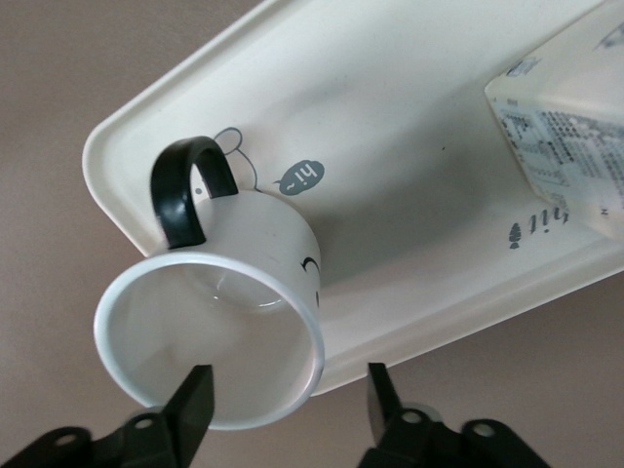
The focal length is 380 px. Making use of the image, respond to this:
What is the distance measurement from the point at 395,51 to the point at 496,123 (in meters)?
0.066

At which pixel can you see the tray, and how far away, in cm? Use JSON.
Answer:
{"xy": [409, 88], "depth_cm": 19.0}

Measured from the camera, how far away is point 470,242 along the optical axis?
0.228 meters

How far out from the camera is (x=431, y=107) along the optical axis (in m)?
0.195

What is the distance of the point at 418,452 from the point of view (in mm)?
93

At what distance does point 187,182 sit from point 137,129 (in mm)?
87

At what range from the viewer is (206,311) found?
0.227 m

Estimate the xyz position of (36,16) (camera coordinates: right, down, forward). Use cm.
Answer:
(-13.5, -10.8, 18.3)

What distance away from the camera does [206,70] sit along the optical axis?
18.9 cm

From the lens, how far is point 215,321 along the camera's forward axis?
0.227 m

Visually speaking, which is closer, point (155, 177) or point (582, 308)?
point (155, 177)

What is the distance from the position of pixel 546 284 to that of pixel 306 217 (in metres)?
0.156

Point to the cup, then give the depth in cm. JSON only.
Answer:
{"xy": [244, 292], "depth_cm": 24.2}

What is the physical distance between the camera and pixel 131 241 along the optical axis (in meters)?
0.236

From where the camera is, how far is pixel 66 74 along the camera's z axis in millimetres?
194

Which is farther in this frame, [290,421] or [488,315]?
[290,421]

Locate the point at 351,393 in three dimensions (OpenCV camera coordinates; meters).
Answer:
(0.028, 0.118, 0.287)

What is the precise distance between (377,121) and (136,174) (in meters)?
0.137

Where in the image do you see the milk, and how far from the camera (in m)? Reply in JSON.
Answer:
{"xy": [575, 127], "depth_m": 0.135}

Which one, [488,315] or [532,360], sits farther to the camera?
[532,360]
